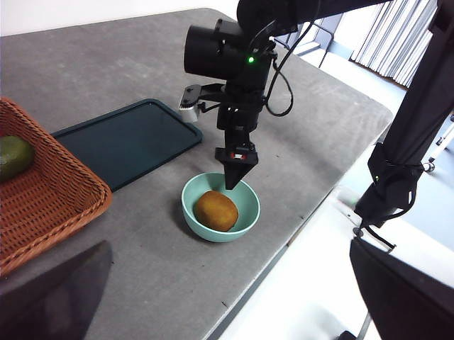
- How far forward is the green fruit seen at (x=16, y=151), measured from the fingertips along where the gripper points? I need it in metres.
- about 0.325 m
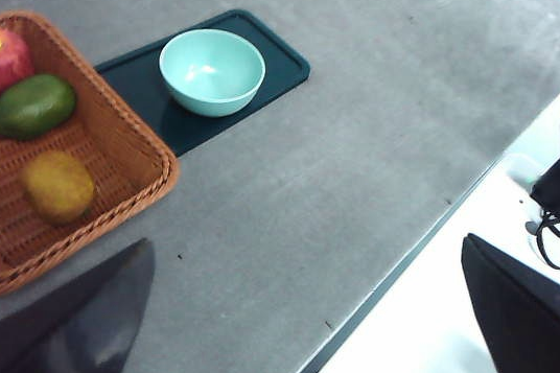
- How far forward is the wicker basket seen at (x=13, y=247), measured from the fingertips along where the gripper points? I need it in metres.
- about 0.263 m
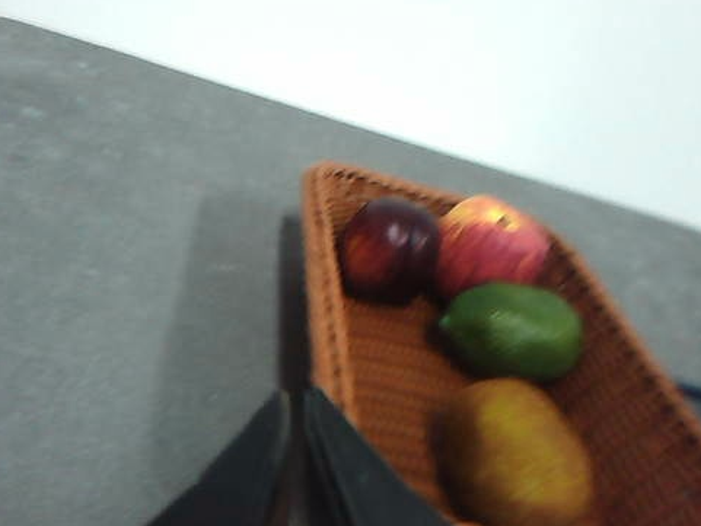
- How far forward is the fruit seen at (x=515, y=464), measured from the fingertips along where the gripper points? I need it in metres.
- about 0.120 m
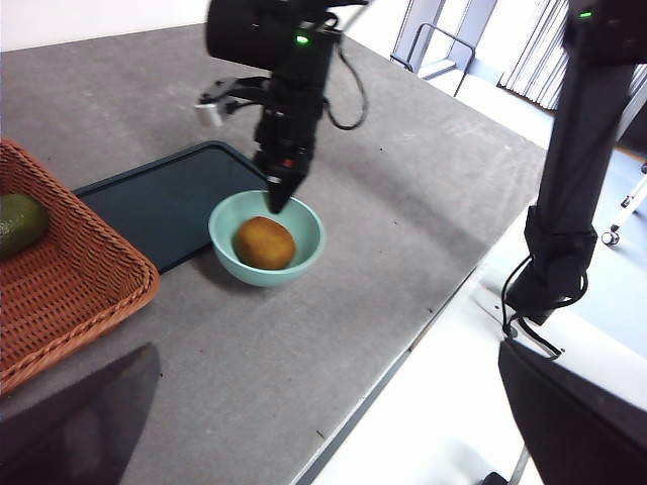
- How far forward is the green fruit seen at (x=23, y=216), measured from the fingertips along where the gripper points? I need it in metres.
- about 0.325 m
